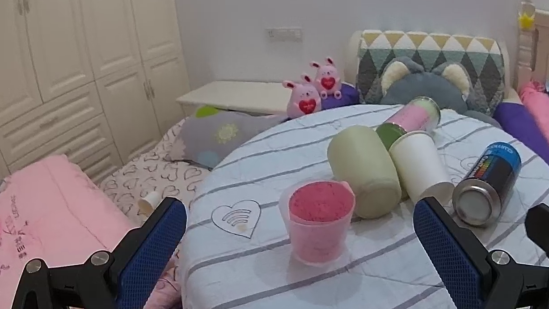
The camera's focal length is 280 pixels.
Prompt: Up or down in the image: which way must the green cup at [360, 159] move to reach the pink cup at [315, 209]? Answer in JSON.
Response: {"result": "down"}

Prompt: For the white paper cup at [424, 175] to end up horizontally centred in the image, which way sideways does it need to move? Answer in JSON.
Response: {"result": "left"}

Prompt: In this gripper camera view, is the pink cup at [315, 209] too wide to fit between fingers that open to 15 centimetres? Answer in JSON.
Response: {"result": false}

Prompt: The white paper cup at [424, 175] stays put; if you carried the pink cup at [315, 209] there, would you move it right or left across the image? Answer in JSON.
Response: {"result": "right"}

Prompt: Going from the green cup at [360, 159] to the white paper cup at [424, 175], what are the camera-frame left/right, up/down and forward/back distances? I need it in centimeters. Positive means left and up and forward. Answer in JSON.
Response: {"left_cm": -7.3, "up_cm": -1.8, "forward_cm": -2.4}

